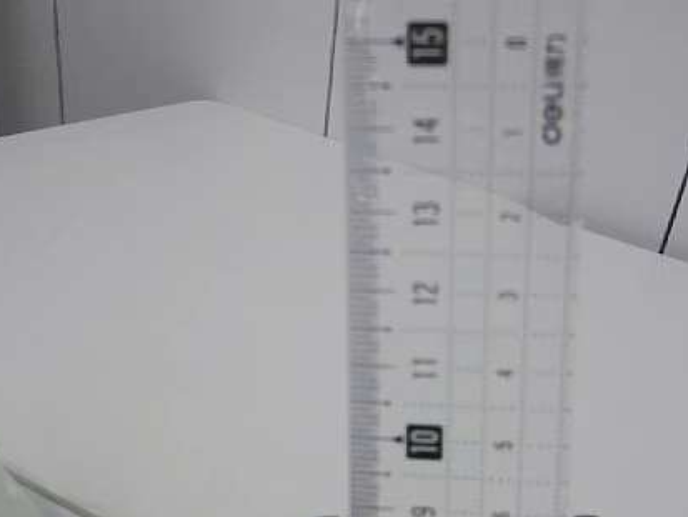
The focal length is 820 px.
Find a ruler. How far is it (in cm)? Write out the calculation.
Position in the image: (457, 334)
Opposite edges: (350, 400), (567, 400)
Apparent size = 567 − 350 = 217 px
True size ≈ 2.9 cm
Distance from the camera = focal length × true size / apparent size = 820 × 2.9 / 217 = 11.0 cm
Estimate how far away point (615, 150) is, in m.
0.799
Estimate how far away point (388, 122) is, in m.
0.103
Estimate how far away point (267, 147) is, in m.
0.879
